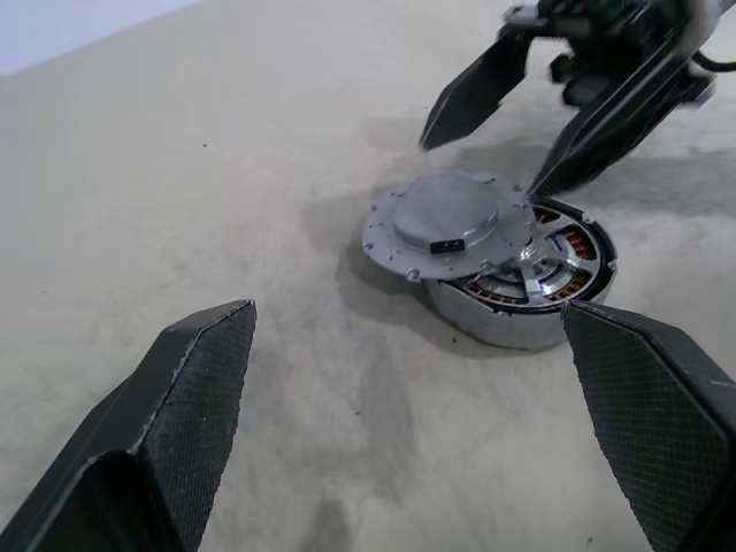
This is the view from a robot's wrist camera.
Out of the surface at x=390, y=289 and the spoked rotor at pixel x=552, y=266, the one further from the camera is the surface at x=390, y=289.
